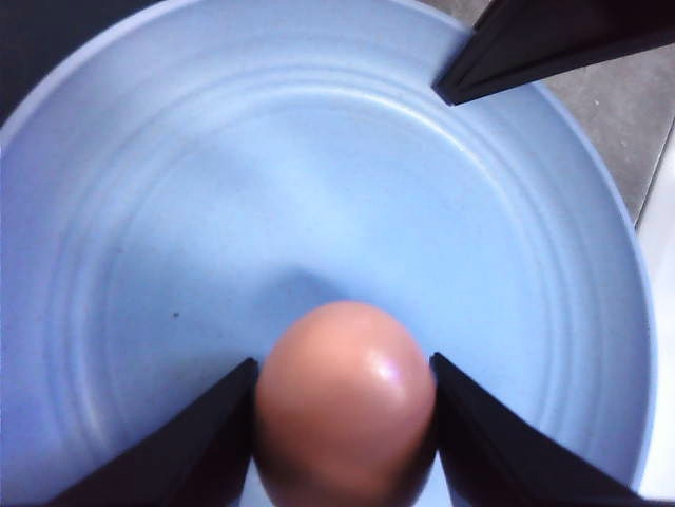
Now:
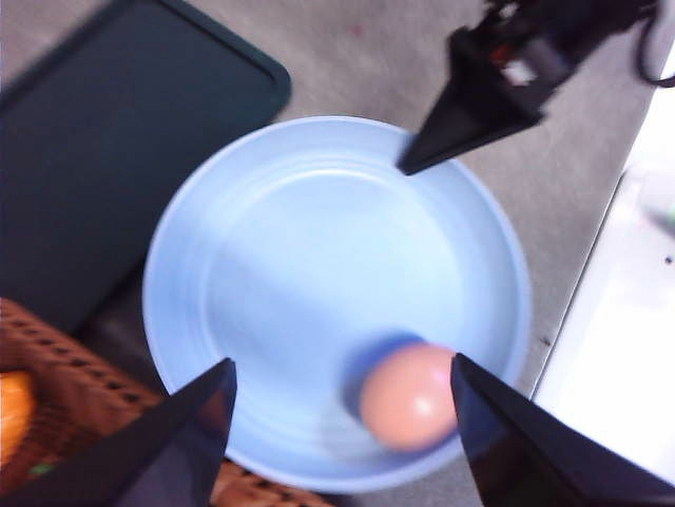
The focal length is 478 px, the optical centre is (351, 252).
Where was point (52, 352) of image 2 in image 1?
out of view
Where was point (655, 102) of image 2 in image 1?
out of view
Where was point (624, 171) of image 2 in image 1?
out of view
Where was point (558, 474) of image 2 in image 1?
on the gripper
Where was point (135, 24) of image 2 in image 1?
out of view
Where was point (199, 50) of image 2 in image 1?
out of view
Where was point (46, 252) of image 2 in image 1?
out of view
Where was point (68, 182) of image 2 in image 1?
out of view
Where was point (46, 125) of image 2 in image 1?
out of view
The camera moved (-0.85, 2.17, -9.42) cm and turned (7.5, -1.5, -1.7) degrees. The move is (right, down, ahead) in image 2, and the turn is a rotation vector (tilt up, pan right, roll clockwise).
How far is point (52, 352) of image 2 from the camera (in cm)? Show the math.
Same point in image 1: out of view, so can't triangulate
Estimated depth ≈ 24.3 cm
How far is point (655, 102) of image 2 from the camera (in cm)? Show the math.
Same point in image 1: out of view, so can't triangulate
Estimated depth ≈ 44.0 cm
